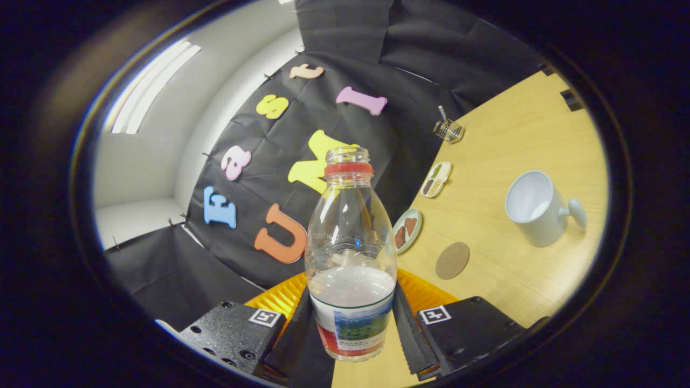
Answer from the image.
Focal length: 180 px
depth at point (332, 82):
869 millimeters
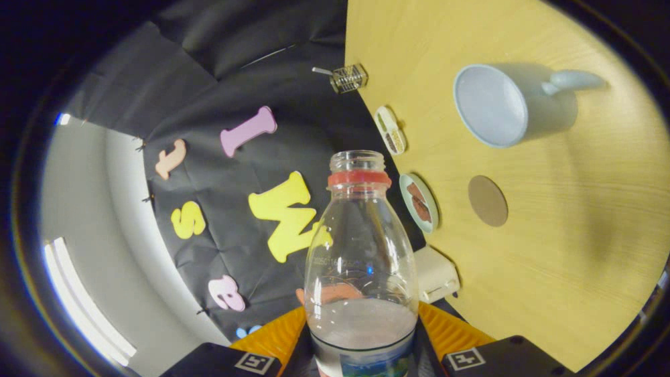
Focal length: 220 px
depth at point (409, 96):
388 millimeters
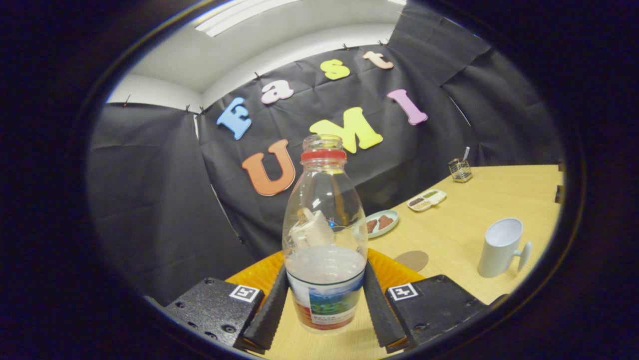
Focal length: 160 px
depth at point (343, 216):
97 millimeters
